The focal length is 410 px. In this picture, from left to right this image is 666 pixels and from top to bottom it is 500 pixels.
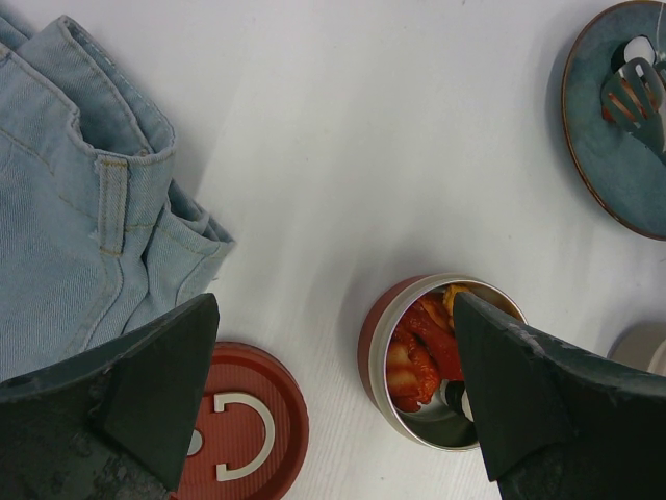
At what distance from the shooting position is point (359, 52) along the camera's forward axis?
311mm

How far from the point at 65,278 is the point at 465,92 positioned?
0.32m

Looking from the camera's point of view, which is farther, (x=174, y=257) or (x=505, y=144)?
(x=505, y=144)

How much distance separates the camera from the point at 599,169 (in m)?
0.35

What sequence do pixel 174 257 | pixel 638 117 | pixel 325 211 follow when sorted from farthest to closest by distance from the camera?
pixel 638 117
pixel 325 211
pixel 174 257

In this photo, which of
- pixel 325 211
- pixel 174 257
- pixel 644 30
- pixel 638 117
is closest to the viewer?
pixel 174 257

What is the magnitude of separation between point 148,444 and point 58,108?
20.0 centimetres

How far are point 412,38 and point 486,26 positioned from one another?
72mm

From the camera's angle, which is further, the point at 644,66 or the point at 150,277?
the point at 644,66

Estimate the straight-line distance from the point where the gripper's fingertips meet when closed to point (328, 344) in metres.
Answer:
0.15

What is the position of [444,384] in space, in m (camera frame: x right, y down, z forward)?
(0.075, 0.096, 0.285)

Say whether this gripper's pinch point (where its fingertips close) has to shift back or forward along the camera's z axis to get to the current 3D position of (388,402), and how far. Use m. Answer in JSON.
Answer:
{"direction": "forward", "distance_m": 0.094}

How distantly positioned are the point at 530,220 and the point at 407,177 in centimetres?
11.6

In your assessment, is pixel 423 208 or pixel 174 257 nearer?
pixel 174 257

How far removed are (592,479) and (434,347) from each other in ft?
0.66

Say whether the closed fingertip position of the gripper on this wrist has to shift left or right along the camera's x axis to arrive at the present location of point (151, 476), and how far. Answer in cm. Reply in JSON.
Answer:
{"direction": "left", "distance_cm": 4.2}

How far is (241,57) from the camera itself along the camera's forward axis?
0.29 meters

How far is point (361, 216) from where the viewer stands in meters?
0.30

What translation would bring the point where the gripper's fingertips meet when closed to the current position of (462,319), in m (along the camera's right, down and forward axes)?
(0.044, 0.004, -0.012)

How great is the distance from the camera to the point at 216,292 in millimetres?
274

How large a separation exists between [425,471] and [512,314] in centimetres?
13.9

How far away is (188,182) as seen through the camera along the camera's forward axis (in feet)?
0.90

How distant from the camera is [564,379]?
0.07 meters

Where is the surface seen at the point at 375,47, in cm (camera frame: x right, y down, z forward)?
(2.8, -15.7, 31.4)

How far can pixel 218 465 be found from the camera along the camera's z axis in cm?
25.3

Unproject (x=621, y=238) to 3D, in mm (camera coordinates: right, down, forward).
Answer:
(256, -10, 364)

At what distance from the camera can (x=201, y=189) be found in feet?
0.90
